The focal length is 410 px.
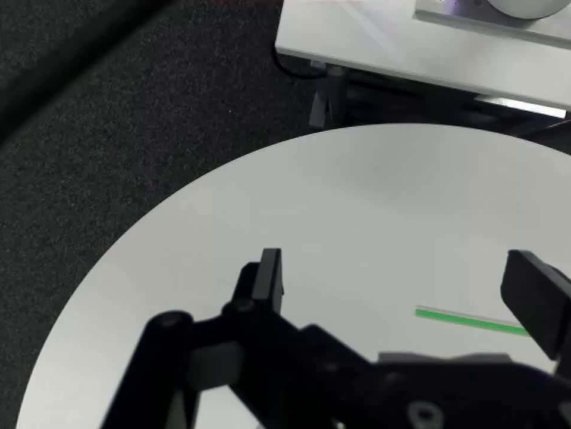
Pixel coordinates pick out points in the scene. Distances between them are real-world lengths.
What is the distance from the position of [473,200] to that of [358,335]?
25.1cm

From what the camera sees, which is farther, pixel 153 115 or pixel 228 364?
pixel 153 115

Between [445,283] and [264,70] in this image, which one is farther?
[264,70]

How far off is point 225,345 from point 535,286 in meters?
0.106

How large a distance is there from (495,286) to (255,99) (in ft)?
3.259

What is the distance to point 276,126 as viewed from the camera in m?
1.330

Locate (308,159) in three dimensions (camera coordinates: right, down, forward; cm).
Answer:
(3.4, -7.7, 57.7)

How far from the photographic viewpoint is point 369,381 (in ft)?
0.265

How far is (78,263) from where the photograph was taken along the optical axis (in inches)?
56.31

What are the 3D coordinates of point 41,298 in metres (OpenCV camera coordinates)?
(-0.832, 0.289, 1.452)

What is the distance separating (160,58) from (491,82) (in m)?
1.134

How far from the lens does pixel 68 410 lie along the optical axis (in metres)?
0.638

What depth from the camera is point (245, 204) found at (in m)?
0.591

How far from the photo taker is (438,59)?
0.520 metres

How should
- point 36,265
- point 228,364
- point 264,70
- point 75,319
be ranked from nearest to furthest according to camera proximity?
point 228,364
point 75,319
point 264,70
point 36,265

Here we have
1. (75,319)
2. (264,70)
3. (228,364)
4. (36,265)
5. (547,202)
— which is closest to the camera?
(228,364)

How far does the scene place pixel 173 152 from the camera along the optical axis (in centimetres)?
137.1

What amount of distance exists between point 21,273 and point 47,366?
0.983 m

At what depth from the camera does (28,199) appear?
1438 millimetres

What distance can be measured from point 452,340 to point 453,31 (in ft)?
1.376

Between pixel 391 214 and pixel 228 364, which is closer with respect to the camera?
pixel 228 364

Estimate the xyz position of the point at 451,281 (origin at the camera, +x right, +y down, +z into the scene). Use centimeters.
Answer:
(23.4, 9.4, 56.1)

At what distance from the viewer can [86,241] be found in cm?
142.2
